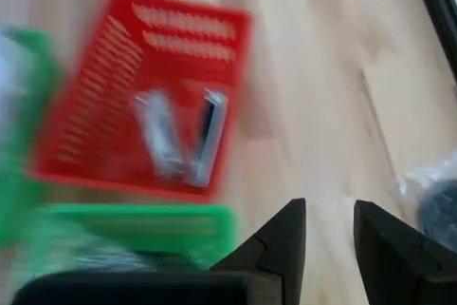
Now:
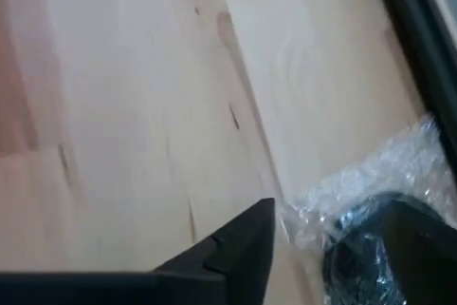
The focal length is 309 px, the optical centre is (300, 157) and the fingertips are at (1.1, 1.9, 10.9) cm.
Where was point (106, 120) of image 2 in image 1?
[303, 125]
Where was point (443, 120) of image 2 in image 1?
out of view
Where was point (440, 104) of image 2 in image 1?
out of view
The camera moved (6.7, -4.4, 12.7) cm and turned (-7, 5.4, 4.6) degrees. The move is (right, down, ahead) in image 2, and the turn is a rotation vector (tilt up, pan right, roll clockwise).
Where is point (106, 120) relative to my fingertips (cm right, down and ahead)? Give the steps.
Same point in image 1: (303, 125)
Lens distortion: small
Corrected for the turn = (303, 125) rotated by (7, -5.4, -4.6) degrees = (269, 87)
Parallax in x = 269 - 106 = 163 px
Pixels from centre = 269 - 300 = -31 px
Depth = (focal length × move right - pixels from centre × move ahead) / parallax = (309 × 6.7 - (-31) × 12.7) / 163 = (2070.3 - (-393.7)) / 163 = 2464 / 163 = 15.1 cm
Right of the camera = (x - centre x) × depth / focal length = (106 - 300) × 15.1 / 309 = -9.5 cm
Down from the camera = (y - centre y) × depth / focal length = (120 - 157) × 15.1 / 309 = -1.8 cm
Offset = (right, down, depth) - fingertips = (-9.5, -1.8, 15.1) - (1.1, 1.9, 10.9) = (-10.6, -3.7, 4.2) cm
Between the fingers? no
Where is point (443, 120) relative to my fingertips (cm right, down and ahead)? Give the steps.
Same point in image 1: out of view, so can't triangulate
Depth ≈ 17.2 cm
Right of the camera = (x - centre x) × depth / focal length = (443 - 300) × 17.2 / 309 = 8.0 cm
Down from the camera = (y - centre y) × depth / focal length = (120 - 157) × 17.2 / 309 = -2.1 cm
Offset = (right, down, depth) - fingertips = (8.0, -2.1, 17.2) - (1.1, 1.9, 10.9) = (6.9, -4.0, 6.3) cm
Between the fingers? no
